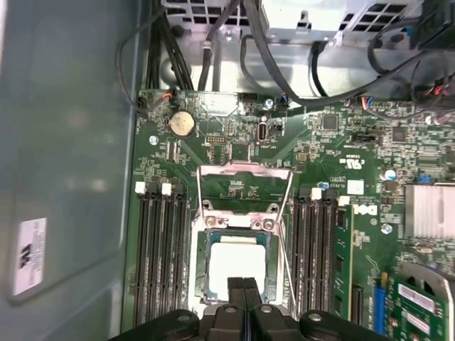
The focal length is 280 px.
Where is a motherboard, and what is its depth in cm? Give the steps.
Pixel: (311, 202)
Edges: (129, 210), (449, 221)
Size in the image = √((449 − 129)² + (221 − 210)²) = 320 px
True size ≈ 25.5 cm
Depth = focal length × true size / size in the image = 280 × 25.5 / 320 = 22.3 cm
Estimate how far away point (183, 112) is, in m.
0.23
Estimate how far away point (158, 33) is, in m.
0.25
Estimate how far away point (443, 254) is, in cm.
22.6
